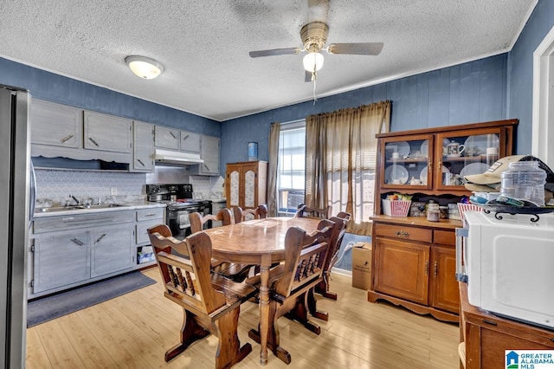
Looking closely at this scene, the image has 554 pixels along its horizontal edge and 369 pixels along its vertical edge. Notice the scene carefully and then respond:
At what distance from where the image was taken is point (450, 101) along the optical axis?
100 inches

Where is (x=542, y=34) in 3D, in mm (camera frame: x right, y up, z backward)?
(1751, 991, -1539)

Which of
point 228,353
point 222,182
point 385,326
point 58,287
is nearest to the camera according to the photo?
point 228,353

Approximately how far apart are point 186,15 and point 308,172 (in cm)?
239

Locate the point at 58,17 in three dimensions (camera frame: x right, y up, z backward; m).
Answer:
(-1.74, 1.33, -1.85)

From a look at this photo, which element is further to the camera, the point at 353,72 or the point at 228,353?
the point at 353,72

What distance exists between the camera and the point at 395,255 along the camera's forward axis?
2340 millimetres

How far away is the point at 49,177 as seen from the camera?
2.93 metres

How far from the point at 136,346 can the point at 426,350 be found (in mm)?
2239

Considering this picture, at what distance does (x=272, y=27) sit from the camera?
1.94 meters

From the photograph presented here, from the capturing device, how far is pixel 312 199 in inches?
136

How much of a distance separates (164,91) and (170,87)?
0.20m

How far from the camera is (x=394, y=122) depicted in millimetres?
2896

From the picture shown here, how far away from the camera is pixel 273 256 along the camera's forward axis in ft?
5.03

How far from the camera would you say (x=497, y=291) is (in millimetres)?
834

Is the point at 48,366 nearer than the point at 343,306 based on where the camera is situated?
Yes

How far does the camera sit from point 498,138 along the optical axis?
2.08 m

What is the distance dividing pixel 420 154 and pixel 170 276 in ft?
8.55

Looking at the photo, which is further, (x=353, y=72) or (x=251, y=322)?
(x=353, y=72)

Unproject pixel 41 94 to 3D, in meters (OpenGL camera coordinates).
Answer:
(-2.75, 1.05, -2.73)

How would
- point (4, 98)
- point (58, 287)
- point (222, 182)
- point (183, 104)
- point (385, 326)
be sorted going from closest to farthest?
point (4, 98), point (385, 326), point (58, 287), point (183, 104), point (222, 182)

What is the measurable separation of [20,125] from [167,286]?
116cm

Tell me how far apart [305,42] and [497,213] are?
1.75 m
